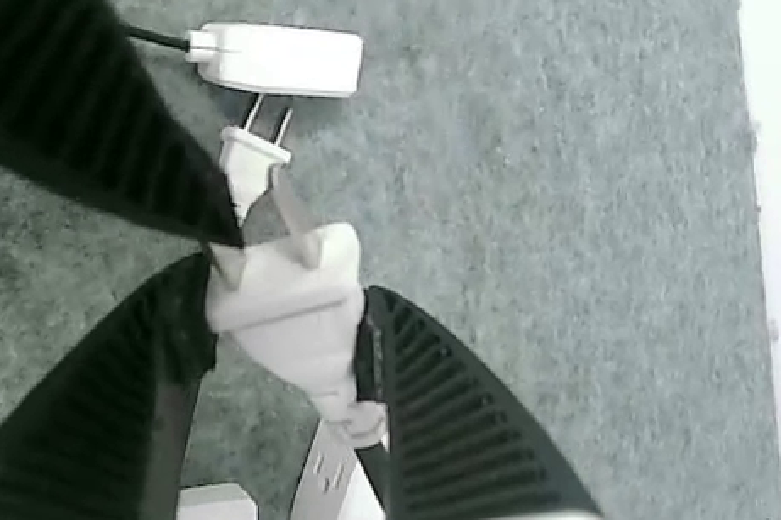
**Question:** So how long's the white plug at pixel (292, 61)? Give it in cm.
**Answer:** Approximately 5.6 cm.

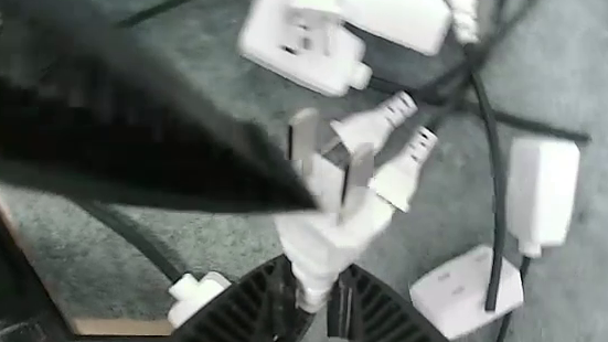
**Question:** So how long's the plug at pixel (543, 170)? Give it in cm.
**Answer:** Approximately 5.9 cm.

